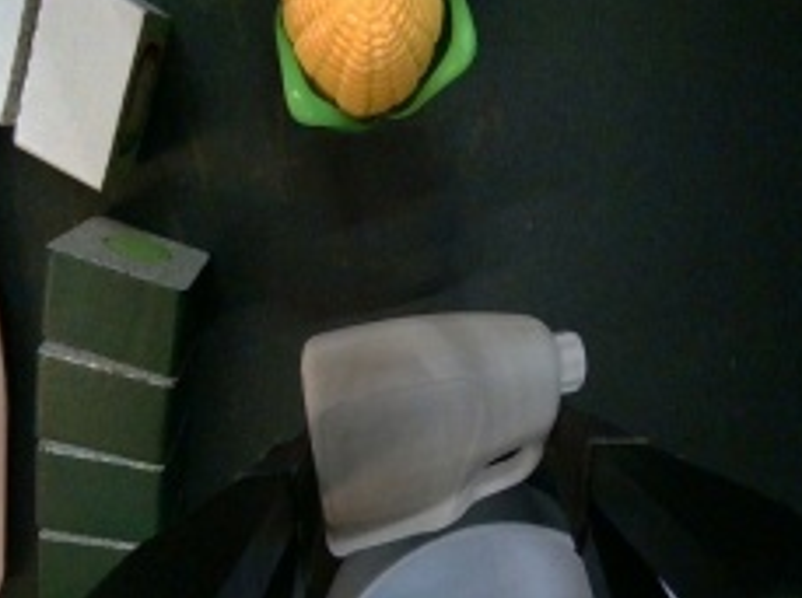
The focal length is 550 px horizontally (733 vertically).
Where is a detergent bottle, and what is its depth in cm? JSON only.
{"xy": [436, 431], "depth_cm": 12.2}
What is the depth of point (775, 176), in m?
0.211
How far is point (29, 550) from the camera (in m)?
0.205
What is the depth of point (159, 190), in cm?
17.8
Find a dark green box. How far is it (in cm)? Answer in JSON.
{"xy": [120, 403], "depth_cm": 15.9}
